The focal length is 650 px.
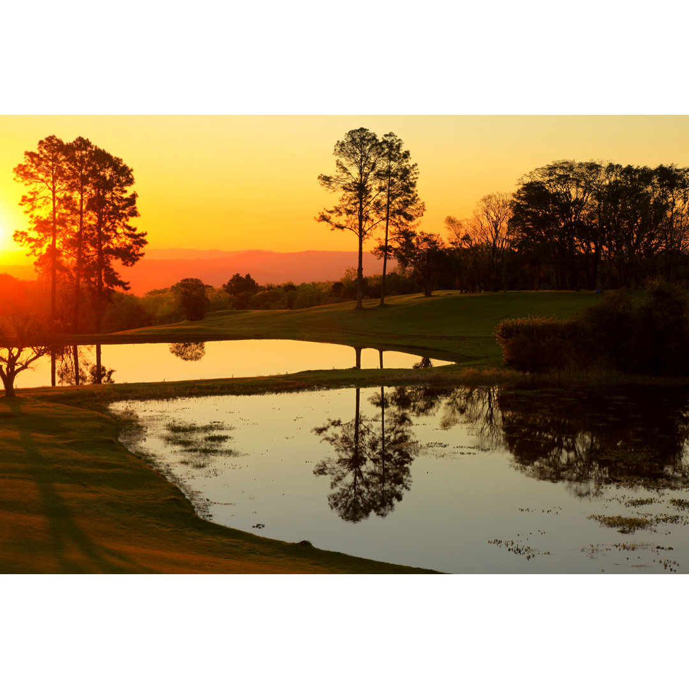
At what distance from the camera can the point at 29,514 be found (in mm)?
12898

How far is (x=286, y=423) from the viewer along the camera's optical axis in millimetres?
24094

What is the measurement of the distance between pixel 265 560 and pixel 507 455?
10165 millimetres

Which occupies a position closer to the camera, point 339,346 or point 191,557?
point 191,557

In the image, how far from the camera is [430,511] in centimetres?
1477

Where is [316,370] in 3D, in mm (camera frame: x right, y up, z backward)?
(-1597, -1487, -37469)

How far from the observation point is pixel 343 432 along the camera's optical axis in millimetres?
22703

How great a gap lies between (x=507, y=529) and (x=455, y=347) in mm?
34586

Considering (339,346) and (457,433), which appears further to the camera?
(339,346)

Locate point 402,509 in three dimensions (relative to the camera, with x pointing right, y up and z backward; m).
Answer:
(1.34, -3.78, -14.93)

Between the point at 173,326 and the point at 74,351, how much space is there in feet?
77.8

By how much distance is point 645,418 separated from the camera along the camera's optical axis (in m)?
24.3

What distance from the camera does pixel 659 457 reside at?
62.1 ft

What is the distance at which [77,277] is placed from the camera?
61219 mm

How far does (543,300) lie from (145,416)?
54.3 m

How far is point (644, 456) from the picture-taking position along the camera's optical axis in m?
19.0

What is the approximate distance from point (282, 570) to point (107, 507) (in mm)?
5074

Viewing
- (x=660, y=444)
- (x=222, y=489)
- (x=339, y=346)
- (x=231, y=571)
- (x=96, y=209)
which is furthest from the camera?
(x=96, y=209)

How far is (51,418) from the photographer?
21.8m

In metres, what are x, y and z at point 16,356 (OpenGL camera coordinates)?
(-12.45, -0.47, -24.75)

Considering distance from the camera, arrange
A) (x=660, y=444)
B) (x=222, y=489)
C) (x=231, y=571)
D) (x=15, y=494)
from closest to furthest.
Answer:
1. (x=231, y=571)
2. (x=15, y=494)
3. (x=222, y=489)
4. (x=660, y=444)

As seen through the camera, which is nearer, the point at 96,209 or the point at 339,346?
the point at 339,346

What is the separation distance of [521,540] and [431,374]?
2125 cm
